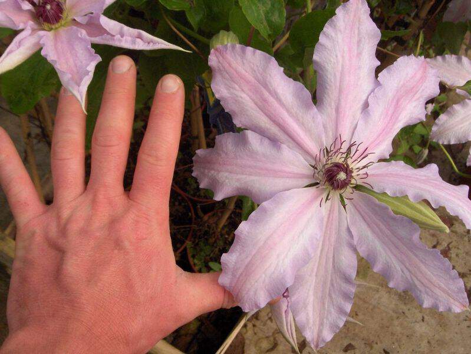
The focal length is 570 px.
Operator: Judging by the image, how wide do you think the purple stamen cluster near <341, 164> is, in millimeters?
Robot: About 34 millimetres
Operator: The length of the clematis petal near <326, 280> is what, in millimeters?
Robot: About 81 millimetres
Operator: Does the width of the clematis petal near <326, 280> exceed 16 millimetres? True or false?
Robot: True
